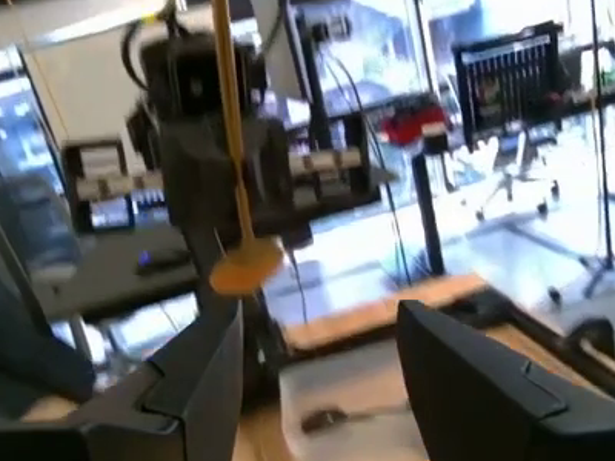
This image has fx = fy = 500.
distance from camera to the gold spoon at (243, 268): 263 mm
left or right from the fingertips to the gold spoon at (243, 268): left
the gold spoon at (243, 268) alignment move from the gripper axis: 33 mm left, 55 mm down
